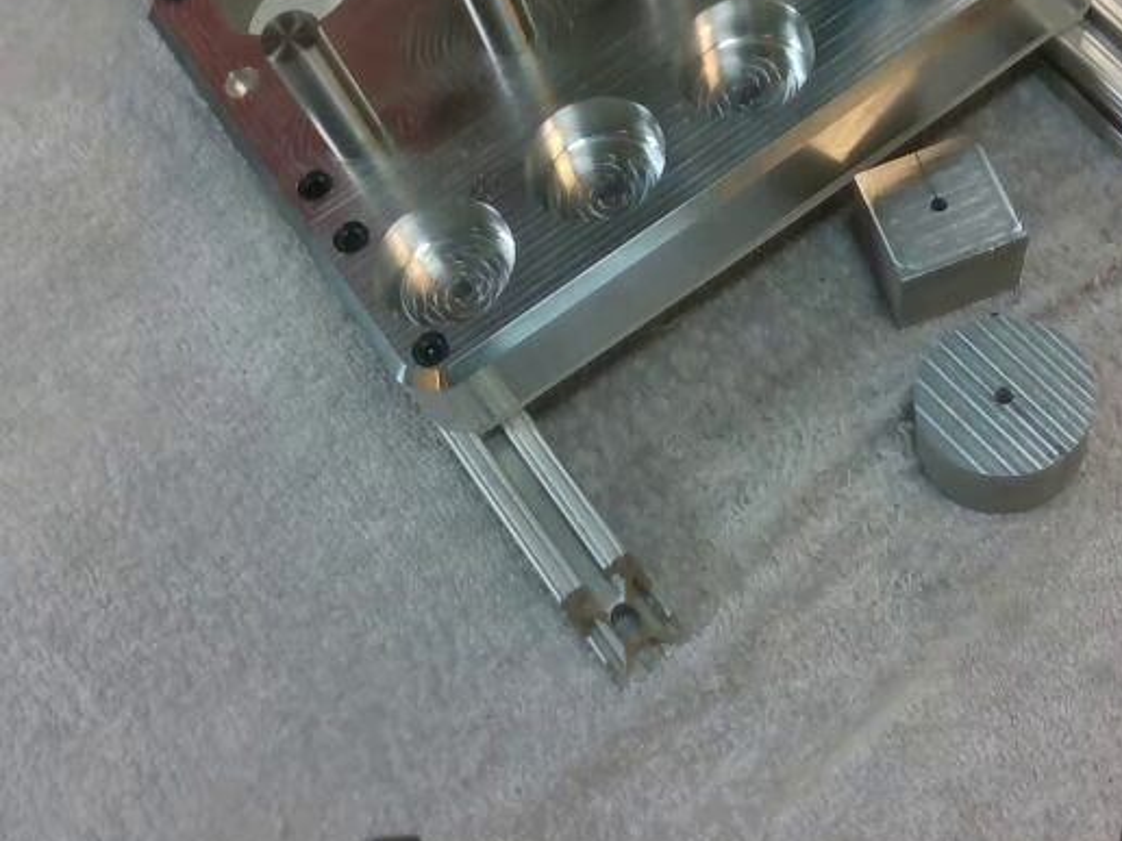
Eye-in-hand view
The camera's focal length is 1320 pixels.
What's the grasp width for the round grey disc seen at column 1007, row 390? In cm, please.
Approximately 4.8 cm.
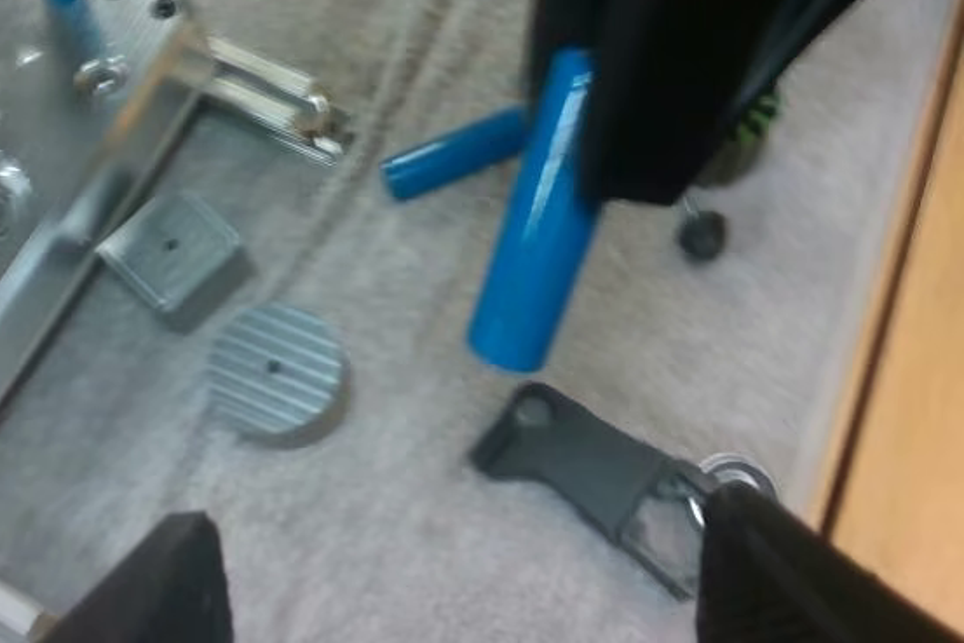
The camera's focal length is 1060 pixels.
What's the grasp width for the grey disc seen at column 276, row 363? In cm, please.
Approximately 4.9 cm.
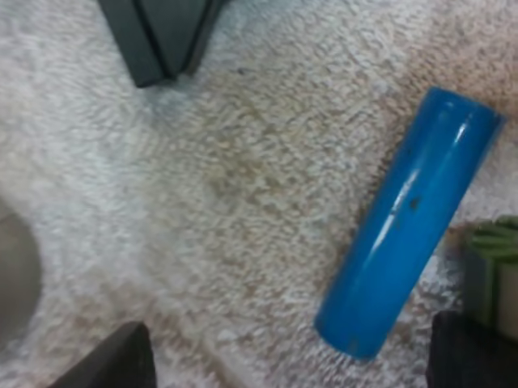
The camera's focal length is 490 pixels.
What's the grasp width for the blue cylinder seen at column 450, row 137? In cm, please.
Approximately 1.7 cm.
